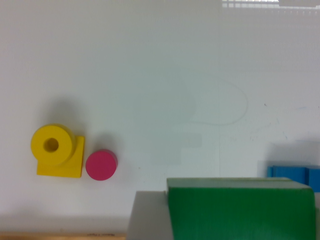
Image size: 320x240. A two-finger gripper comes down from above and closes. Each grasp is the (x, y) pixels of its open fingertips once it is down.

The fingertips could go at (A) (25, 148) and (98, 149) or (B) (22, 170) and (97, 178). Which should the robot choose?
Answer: A

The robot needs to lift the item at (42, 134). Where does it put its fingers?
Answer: [[29, 149], [94, 151]]

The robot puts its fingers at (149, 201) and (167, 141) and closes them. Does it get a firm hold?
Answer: No

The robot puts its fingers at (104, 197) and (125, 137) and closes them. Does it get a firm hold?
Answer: Yes

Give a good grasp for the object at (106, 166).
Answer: [[94, 183], [110, 144]]

